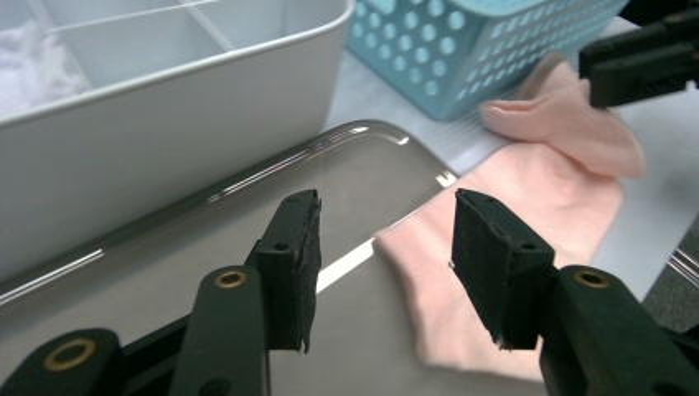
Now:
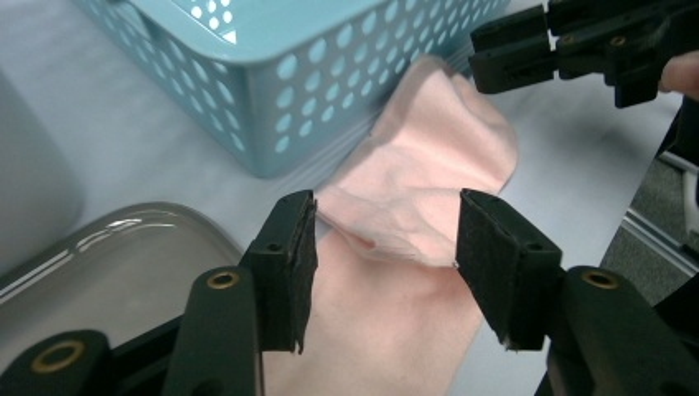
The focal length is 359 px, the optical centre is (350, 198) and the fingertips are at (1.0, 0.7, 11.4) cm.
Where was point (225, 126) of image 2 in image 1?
[425, 76]
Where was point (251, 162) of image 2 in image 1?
[434, 106]
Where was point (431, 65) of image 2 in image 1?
[560, 56]
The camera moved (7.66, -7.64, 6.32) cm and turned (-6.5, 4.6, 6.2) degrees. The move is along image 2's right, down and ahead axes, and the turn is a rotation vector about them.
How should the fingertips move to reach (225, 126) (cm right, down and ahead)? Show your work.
Match in image 1: (425, 76)
Lens distortion: small
Without the rotation = (425, 76) rotated by (6.5, -4.6, -6.2) degrees = (382, 24)
Shift in x = 382 - 225 = 157 px
Pixels from centre = 382 - 350 = 32 px
Depth = (focal length * move right - pixels from centre * move ahead) / shift = (359 * 7.66 - 32 * 6.32) / 157 = (2749.94 - 202.24) / 157 = 2547.7 / 157 = 16.2 cm
Right of the camera = (x - centre x) * depth / focal length = (225 - 350) * 16.2 / 359 = -5.6 cm
Down from the camera = (y - centre y) * depth / focal length = (126 - 198) * 16.2 / 359 = -3.2 cm
From the fingertips = (right, down, depth) - fingertips = (-5.6, -3.2, 16.2) - (1.0, 0.7, 11.4) = (-6.6, -3.9, 4.8) cm
Would the fingertips close on that exact spot? no
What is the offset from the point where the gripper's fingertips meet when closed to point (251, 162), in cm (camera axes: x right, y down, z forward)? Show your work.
Match in image 1: (434, 106)
Lens distortion: small
Without the rotation = (434, 106) rotated by (6.5, -4.6, -6.2) degrees = (394, 56)
Shift in x = 394 - 251 = 143 px
Pixels from centre = 394 - 350 = 44 px
Depth = (focal length * move right - pixels from centre * move ahead) / shift = (359 * 7.66 - 44 * 6.32) / 143 = (2749.94 - 278.08) / 143 = 2471.86 / 143 = 17.3 cm
Right of the camera = (x - centre x) * depth / focal length = (251 - 350) * 17.3 / 359 = -4.8 cm
Down from the camera = (y - centre y) * depth / focal length = (162 - 198) * 17.3 / 359 = -1.7 cm
From the fingertips = (right, down, depth) - fingertips = (-4.8, -1.7, 17.3) - (1.0, 0.7, 11.4) = (-5.8, -2.4, 5.9) cm
Would the fingertips close on that exact spot? no
